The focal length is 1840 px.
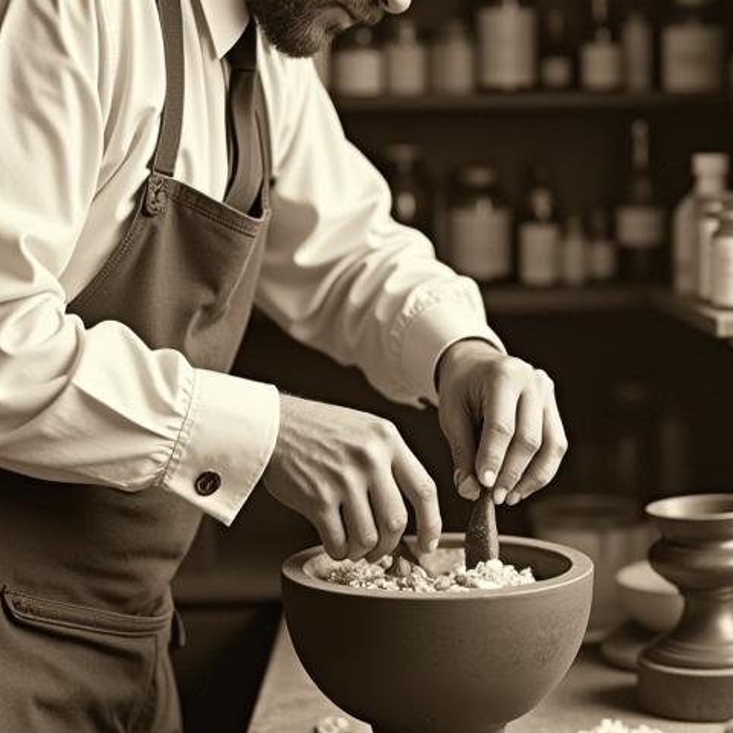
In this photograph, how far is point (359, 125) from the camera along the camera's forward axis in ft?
10.5

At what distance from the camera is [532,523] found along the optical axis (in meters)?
2.97

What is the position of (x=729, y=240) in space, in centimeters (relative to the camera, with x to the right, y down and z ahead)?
(46, -16, 234)

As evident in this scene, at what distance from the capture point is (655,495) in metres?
3.21

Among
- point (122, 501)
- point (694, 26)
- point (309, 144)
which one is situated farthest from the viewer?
point (694, 26)

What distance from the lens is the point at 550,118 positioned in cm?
322

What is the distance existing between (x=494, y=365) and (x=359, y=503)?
30cm

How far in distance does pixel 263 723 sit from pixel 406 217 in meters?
1.30

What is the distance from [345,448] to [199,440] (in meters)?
0.13

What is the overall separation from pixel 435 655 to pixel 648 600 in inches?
26.2

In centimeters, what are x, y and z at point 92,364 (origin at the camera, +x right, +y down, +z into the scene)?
(-23, 0, 153)

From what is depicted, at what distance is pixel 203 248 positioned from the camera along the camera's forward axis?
5.96ft

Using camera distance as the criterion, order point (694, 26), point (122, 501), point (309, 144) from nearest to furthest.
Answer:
point (122, 501)
point (309, 144)
point (694, 26)

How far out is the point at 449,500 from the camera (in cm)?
318

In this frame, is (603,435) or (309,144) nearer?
(309,144)

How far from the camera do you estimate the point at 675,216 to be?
3.00m

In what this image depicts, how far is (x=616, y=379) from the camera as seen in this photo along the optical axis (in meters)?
3.25

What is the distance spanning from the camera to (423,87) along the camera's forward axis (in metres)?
3.09

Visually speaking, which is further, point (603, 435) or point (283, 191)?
point (603, 435)

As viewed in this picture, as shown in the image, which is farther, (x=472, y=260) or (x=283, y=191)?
(x=472, y=260)

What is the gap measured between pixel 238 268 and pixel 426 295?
0.28 meters

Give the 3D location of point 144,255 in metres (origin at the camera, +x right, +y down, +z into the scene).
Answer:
(-0.21, -0.11, 1.77)

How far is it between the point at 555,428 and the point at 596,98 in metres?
1.34
